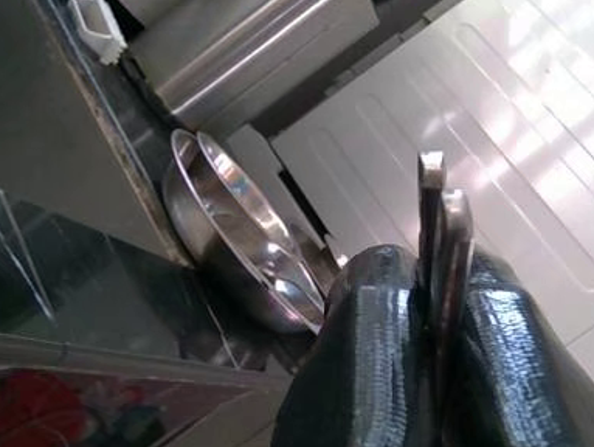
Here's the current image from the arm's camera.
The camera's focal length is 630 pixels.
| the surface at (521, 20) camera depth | 0.85 meters |
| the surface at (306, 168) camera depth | 0.88 meters |
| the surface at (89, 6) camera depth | 0.58 meters |
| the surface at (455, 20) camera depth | 0.88 meters |
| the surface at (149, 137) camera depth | 0.52 meters |
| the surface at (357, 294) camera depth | 0.07 meters |
